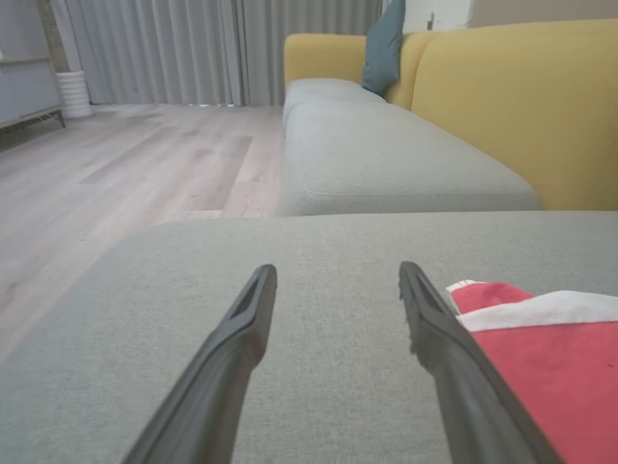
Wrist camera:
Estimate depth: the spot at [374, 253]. 352 mm.
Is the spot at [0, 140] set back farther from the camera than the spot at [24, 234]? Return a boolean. True
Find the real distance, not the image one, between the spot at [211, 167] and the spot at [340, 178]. 1285 mm.
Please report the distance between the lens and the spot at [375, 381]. 215 mm.
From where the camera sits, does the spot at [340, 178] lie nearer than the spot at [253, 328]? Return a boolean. False
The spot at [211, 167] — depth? 1763 mm.
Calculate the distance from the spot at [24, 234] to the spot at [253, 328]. 1452 mm.
